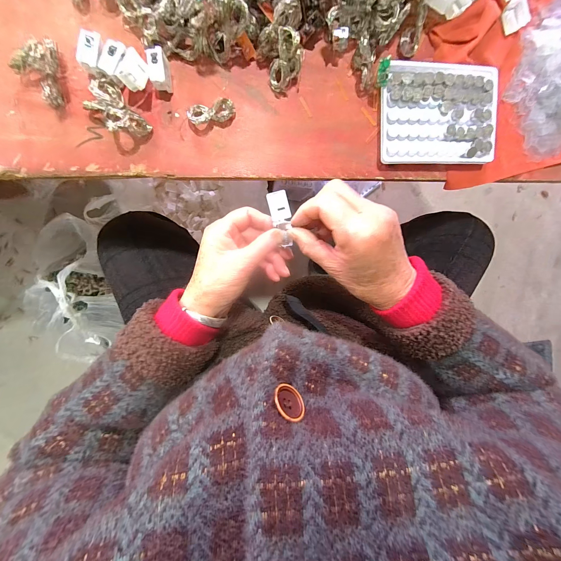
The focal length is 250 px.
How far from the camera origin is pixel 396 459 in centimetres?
13.7

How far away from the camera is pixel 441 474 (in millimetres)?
136

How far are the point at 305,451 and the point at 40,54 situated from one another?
1.093 feet

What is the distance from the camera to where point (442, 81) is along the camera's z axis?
254mm

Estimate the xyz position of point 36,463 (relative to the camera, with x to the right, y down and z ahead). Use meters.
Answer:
(-0.211, 0.158, 0.215)

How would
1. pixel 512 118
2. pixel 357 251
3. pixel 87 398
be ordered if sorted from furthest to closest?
pixel 512 118
pixel 87 398
pixel 357 251

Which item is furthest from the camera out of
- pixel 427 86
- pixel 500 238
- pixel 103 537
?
pixel 500 238

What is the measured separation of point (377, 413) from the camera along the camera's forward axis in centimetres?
15.6

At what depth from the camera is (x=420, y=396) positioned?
0.730ft

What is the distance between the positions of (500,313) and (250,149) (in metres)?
1.085

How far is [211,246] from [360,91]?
0.723ft

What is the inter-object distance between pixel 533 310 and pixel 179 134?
124.5cm

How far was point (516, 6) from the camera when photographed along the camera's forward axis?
265mm

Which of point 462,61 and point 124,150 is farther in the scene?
point 462,61

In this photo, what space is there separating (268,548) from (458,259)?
410mm

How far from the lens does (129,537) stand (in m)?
0.116

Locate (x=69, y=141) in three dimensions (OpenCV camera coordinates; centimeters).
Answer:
(-19.0, -12.6, 22.5)

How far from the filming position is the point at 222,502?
13.0cm

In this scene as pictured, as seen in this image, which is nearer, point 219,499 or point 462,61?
point 219,499

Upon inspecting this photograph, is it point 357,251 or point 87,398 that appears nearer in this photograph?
point 357,251

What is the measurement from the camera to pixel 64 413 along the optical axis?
22.1cm

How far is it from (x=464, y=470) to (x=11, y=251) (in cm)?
104.6

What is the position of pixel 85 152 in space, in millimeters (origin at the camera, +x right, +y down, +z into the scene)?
(-178, -117, 228)
